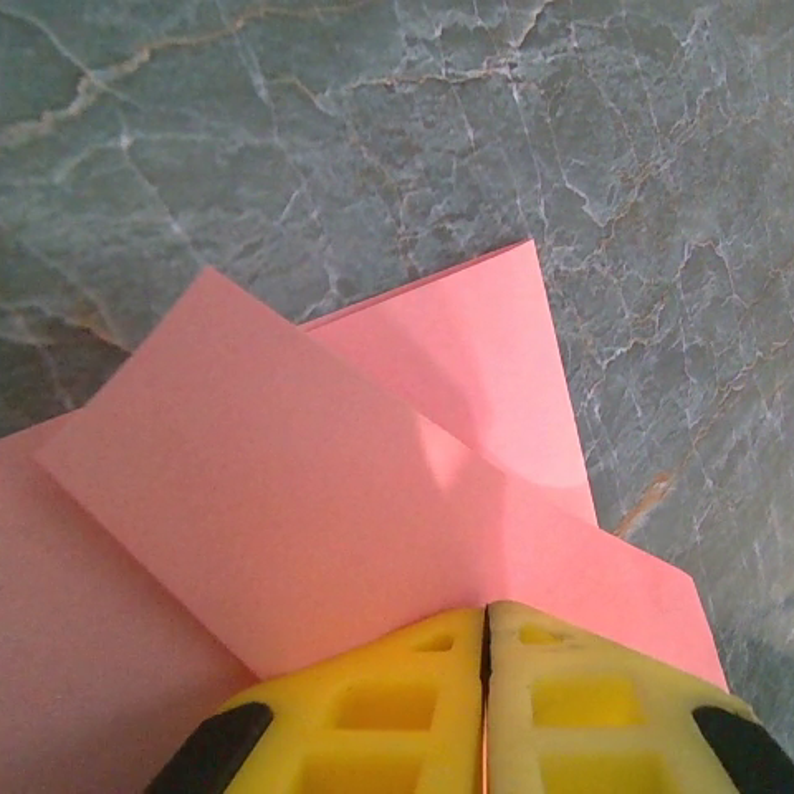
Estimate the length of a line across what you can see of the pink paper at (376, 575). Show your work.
True size ≈ 3.2 cm
Opposite edges: (324, 657), (461, 444)
Size in pixels = √((461 - 324)² + (657 - 444)²) = 253 px
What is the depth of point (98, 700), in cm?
6.3
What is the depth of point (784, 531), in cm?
18.7
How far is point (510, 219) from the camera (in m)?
0.099
